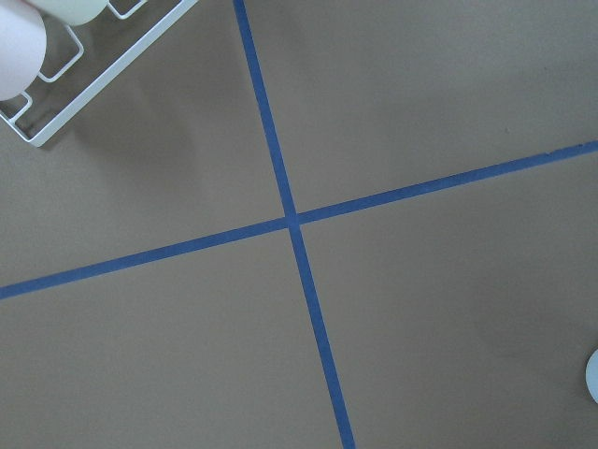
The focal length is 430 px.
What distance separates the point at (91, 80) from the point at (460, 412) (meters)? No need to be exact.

0.43 m.

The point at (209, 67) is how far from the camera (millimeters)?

399 mm.

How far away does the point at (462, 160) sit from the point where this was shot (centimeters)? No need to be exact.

38 cm.

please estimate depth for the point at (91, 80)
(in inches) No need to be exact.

16 in.

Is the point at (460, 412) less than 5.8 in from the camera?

No.

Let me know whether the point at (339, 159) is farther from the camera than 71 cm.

No.

